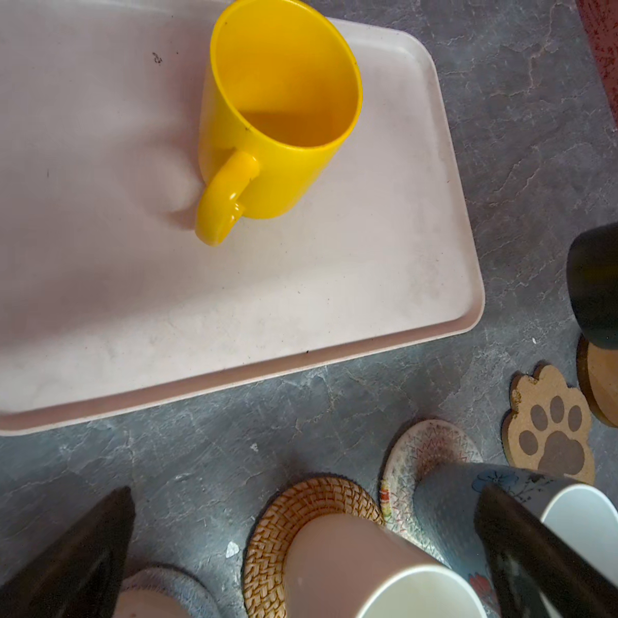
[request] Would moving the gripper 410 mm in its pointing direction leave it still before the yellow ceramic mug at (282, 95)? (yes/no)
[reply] no
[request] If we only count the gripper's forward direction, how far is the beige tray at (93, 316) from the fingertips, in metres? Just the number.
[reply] 0.130
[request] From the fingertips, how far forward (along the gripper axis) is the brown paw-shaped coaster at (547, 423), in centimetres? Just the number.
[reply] 18.5
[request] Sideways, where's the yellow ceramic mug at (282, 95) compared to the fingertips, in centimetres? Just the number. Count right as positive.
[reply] -1.1
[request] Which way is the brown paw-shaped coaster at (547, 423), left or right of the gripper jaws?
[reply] right
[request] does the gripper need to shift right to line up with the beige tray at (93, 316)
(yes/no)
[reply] no
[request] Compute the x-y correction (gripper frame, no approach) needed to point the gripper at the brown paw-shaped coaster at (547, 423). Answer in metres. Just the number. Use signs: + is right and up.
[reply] 0.233, -0.154
